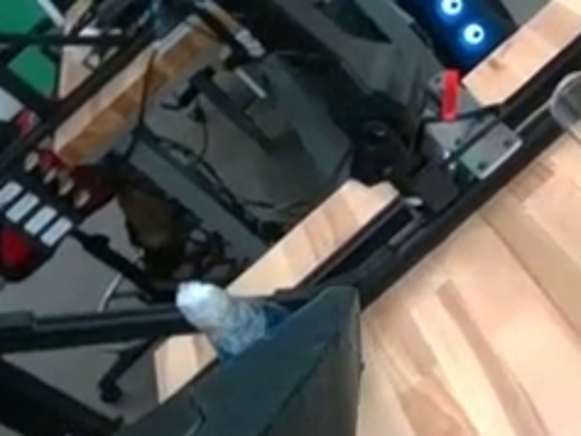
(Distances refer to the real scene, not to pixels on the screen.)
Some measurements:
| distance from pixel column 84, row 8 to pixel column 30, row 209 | 0.5 meters |
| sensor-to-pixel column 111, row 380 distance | 2.5 meters |
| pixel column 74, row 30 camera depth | 1.9 meters |
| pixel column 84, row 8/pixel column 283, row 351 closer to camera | Pixel column 283, row 351 |
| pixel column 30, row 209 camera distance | 1.9 meters |
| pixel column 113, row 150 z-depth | 1.7 meters |
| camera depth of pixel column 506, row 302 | 0.6 meters |
